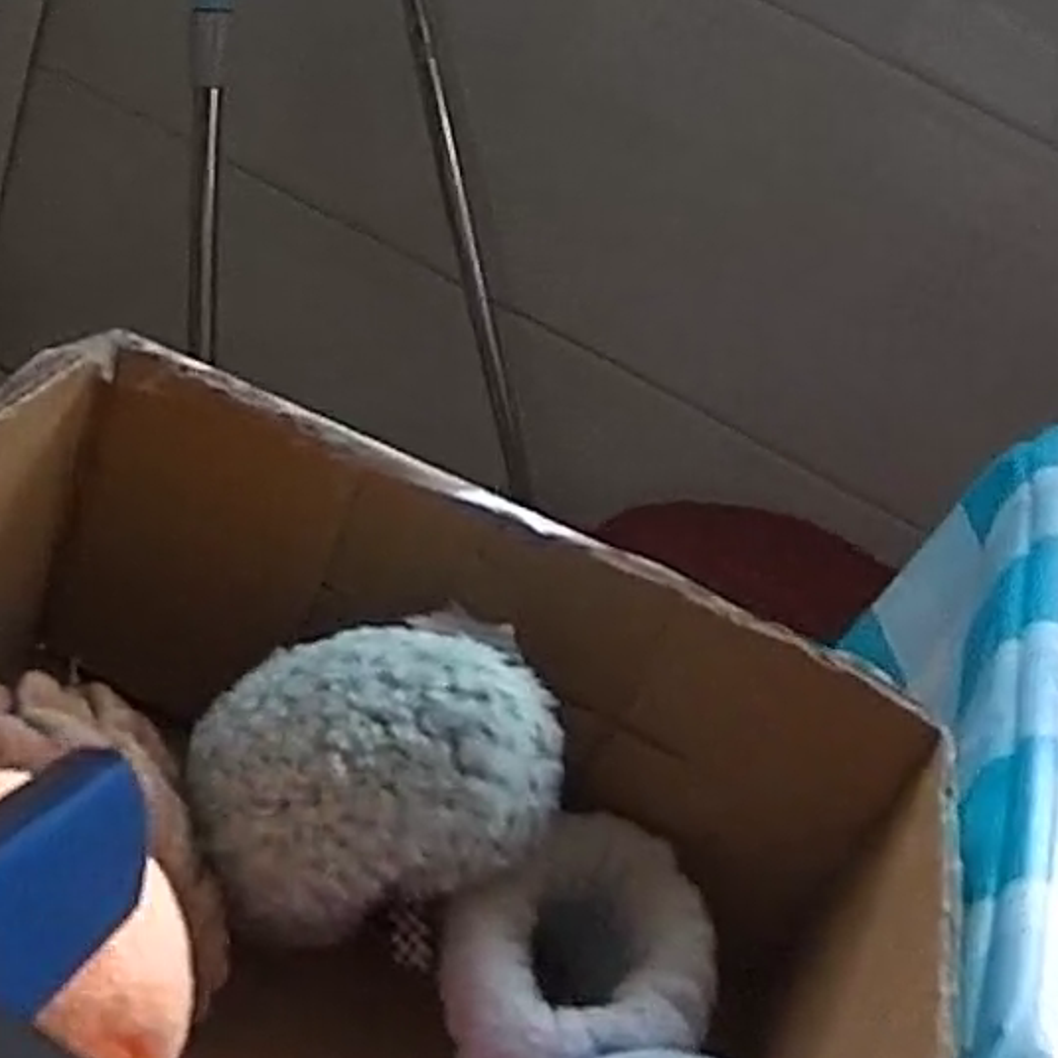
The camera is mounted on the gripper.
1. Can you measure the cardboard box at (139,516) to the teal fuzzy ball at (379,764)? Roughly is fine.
Around 10 centimeters, point to point.
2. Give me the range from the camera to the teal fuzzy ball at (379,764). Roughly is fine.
Estimated at 27 centimeters.
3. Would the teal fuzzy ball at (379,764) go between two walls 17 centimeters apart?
yes
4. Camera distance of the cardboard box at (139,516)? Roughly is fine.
The depth is 33 centimeters.
